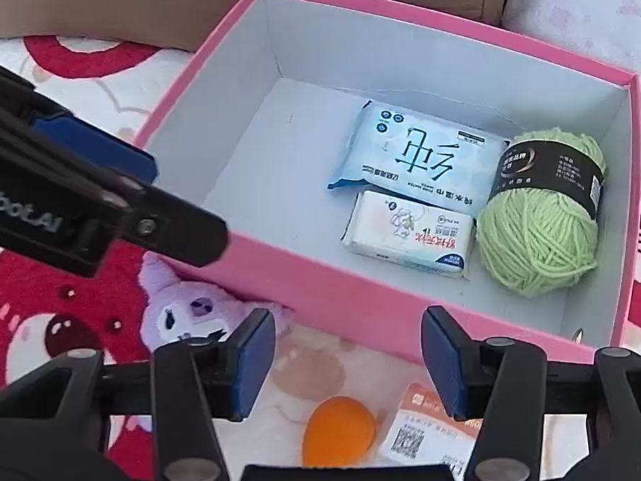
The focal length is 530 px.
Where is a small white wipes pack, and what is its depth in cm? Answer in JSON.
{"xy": [408, 233], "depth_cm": 35.3}
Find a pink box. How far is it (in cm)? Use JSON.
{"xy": [351, 293], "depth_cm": 25.8}
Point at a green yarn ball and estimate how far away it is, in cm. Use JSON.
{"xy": [545, 211], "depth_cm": 30.1}
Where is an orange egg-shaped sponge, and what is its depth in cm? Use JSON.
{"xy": [339, 430], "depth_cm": 28.1}
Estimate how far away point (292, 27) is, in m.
0.40
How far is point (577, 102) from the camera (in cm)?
35.2
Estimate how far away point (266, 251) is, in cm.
25.6
